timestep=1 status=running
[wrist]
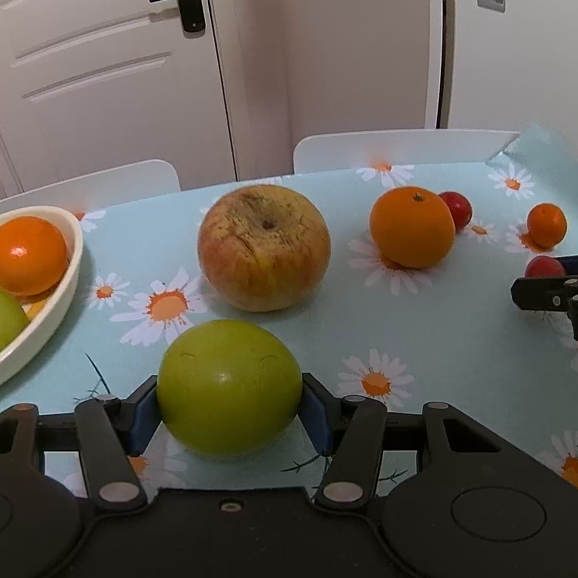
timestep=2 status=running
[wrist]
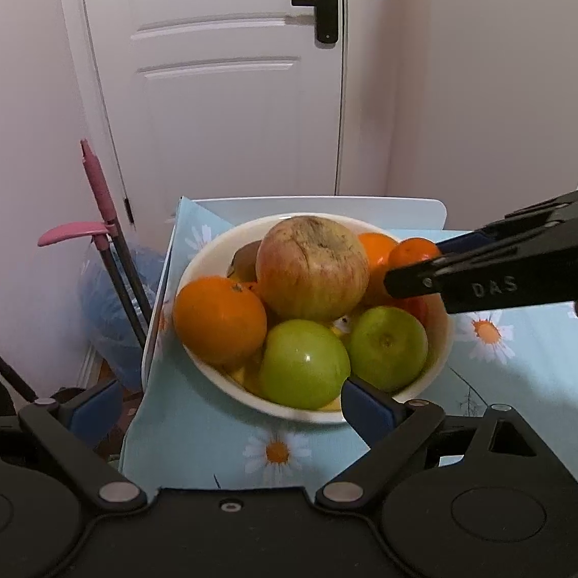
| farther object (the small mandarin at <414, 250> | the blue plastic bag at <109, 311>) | The blue plastic bag. |
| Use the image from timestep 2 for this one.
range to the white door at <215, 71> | 99.6 cm. |
